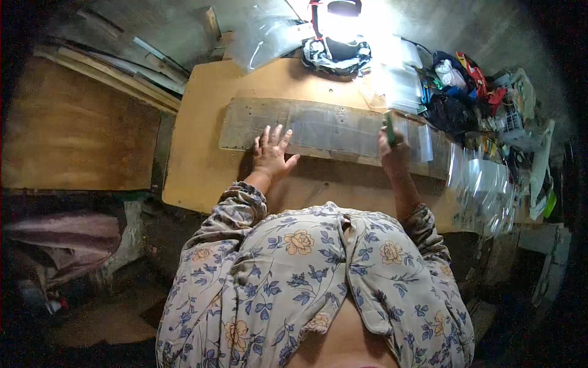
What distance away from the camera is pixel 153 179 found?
1.710 m

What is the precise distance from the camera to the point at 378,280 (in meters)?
0.176

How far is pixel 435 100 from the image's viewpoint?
1.483 ft

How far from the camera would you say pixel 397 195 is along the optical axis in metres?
0.345

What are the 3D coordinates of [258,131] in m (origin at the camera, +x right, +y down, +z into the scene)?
(-0.080, -0.141, 0.496)

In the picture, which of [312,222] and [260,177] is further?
[260,177]

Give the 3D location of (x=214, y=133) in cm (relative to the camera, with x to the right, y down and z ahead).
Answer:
(-22.7, -15.4, 53.3)

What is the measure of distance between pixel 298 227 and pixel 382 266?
11.9cm

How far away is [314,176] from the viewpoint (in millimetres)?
488

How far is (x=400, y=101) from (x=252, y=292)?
0.629 metres

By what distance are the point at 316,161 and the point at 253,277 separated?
0.355m

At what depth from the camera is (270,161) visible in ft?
1.432

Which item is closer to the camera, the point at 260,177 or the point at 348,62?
the point at 260,177

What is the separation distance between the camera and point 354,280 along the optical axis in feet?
0.592

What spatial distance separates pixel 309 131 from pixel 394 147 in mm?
227

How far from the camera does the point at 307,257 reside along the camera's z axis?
0.200m

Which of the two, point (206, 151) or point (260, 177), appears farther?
point (206, 151)

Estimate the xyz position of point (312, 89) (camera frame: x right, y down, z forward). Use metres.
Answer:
(0.073, -0.286, 0.520)

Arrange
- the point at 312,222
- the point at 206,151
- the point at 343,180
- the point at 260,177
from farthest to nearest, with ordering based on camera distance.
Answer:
the point at 206,151
the point at 343,180
the point at 260,177
the point at 312,222

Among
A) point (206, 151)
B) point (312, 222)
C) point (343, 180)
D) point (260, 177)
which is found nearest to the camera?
point (312, 222)

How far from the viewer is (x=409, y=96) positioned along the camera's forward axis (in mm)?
481

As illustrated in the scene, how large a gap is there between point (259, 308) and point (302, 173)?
375mm

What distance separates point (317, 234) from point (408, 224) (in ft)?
0.713
